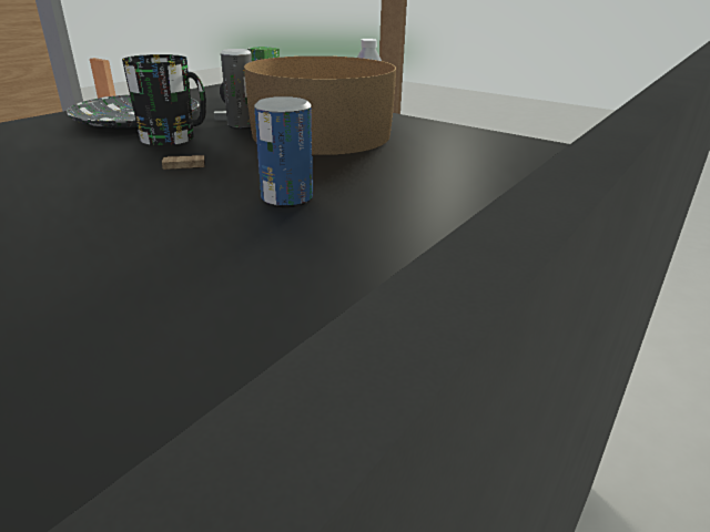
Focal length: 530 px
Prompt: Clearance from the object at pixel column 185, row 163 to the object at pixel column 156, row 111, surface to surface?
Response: 10.5 centimetres

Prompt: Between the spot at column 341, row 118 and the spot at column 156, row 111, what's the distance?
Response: 29.9 centimetres

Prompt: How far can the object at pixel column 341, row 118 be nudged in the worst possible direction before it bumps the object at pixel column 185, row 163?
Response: 11.7 centimetres

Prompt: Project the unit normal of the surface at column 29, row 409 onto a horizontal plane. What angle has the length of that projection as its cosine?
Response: 90 deg

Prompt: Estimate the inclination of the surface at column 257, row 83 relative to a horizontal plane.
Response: 89 deg

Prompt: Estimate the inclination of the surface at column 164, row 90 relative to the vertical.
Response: 2 deg

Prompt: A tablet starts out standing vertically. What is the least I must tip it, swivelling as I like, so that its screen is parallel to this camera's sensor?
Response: 29 deg

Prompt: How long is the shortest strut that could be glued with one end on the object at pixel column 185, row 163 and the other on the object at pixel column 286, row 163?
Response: 14.8 centimetres

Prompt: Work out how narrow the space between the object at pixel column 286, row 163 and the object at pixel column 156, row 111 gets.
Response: 26.7 centimetres

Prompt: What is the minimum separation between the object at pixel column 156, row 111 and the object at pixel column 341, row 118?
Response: 6.7 centimetres

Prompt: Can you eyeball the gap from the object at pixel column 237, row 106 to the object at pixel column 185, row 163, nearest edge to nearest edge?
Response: 19.5 centimetres

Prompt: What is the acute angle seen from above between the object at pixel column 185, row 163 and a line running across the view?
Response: 12 deg

